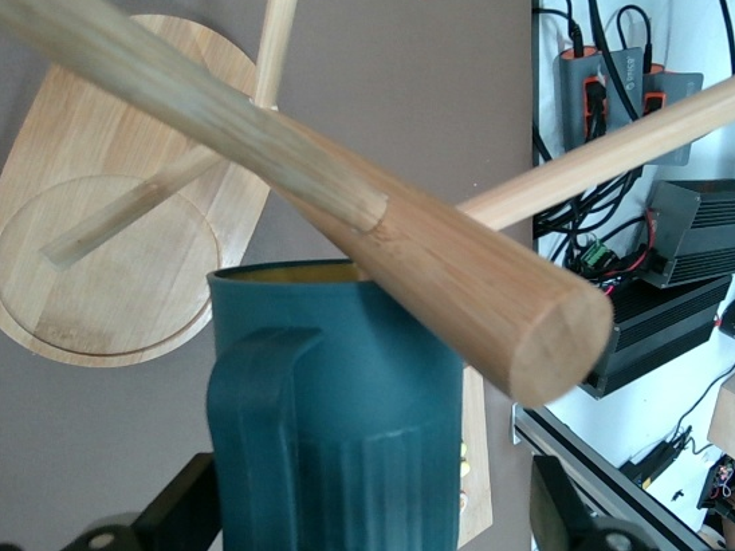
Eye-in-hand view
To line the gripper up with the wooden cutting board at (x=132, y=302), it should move 16.5 centimetres to the left and 3.9 centimetres up.
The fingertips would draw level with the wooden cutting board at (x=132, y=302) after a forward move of 16.6 centimetres.
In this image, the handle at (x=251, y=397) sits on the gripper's left.
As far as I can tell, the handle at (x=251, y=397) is 11.0 centimetres from the camera.
